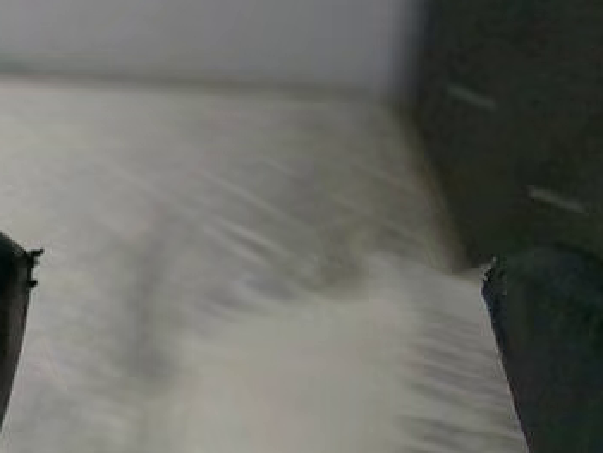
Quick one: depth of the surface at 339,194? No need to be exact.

101 centimeters

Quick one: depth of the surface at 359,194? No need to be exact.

102 centimeters

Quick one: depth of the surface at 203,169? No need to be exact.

104 centimeters

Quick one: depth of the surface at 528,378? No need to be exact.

10 centimeters

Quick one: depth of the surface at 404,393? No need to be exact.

44 centimeters

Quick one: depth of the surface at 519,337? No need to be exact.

10 centimeters

